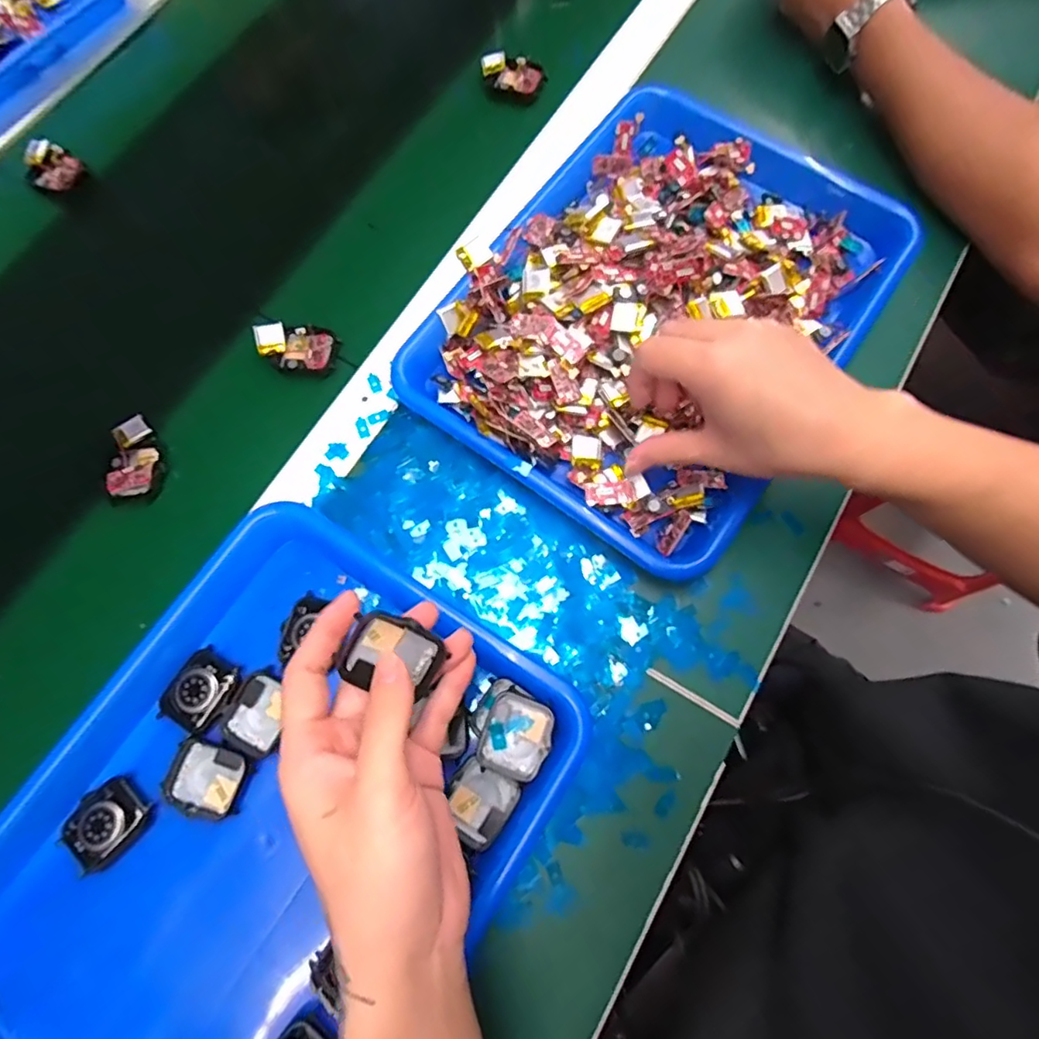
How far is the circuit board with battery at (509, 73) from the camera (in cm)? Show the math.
Edge pixels: (480, 62), (545, 82)
Actual span ≈ 5.9 cm
Span in the image = √((545 - 480)² + (82 - 62)²) = 68 px
Focal length ≈ 570 px
Depth = focal length × actual span / span in the image = 570 × 5.9 / 68 = 49.5 cm
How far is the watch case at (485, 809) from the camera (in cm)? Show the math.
Edge pixels: (508, 778), (467, 847)
Actual span ≈ 4.6 cm
Span in the image = √((508 - 467)² + (847 - 778)²) = 80 px
Depth = focal length × actual span / span in the image = 570 × 4.6 / 80 = 32.8 cm
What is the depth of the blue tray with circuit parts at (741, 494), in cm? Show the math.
Edge pixels: (771, 140), (533, 492)
Actual span ≈ 29.4 cm
Span in the image = √((771 - 533)² + (492 - 140)²) = 425 px
Depth = focal length × actual span / span in the image = 570 × 29.4 / 425 = 39.4 cm
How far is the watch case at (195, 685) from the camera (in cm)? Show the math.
Edge pixels: (223, 658), (177, 724)
Actual span ≈ 4.9 cm
Span in the image = √((223 - 177)² + (724 - 658)²) = 80 px
Depth = focal length × actual span / span in the image = 570 × 4.9 / 80 = 34.9 cm
